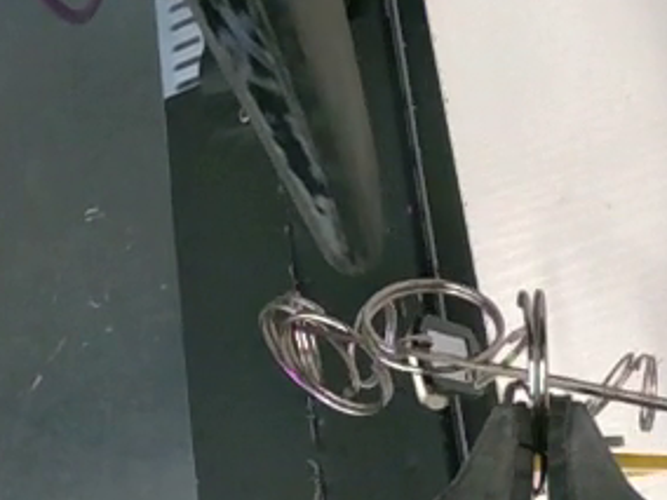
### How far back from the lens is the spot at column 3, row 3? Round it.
64 centimetres

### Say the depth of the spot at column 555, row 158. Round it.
43 centimetres

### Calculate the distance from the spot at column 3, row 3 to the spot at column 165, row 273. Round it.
21 centimetres

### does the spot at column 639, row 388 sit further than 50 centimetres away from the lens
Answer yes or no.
No

